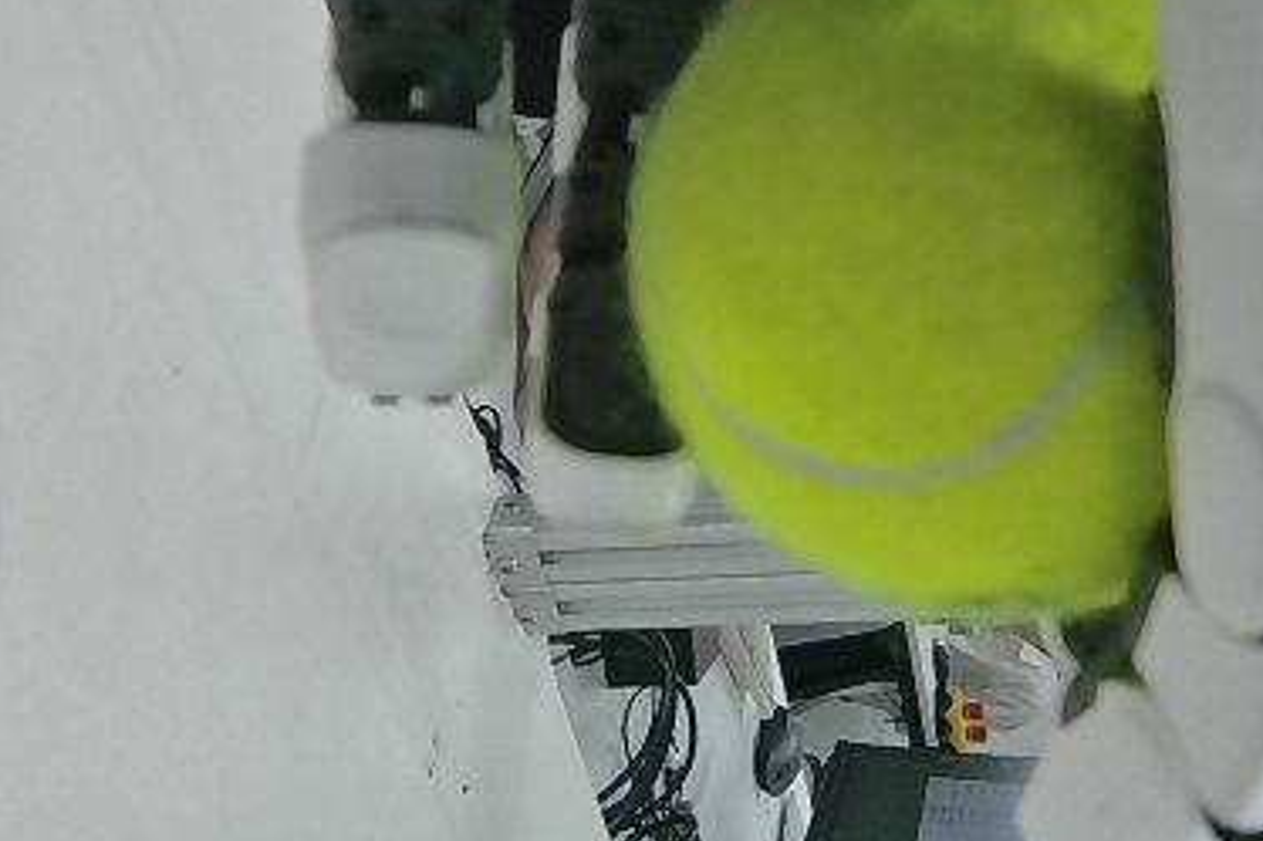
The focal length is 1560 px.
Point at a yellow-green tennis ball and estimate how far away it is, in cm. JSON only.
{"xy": [889, 184], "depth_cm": 10.4}
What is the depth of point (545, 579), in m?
0.735
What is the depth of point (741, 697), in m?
1.116
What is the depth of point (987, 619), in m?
0.119
